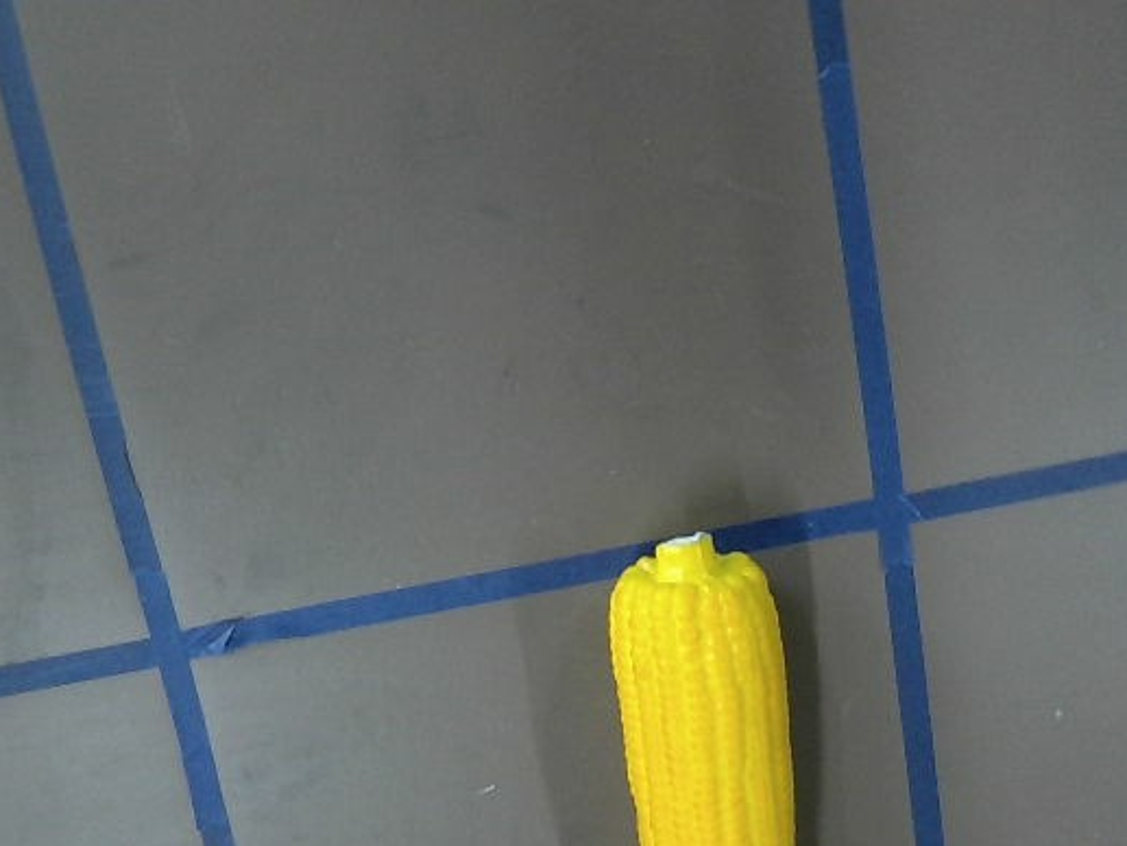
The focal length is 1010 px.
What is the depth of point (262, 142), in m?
0.296
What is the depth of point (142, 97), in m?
0.292
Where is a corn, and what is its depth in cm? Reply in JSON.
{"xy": [696, 633], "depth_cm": 28.7}
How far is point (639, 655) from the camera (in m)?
0.294
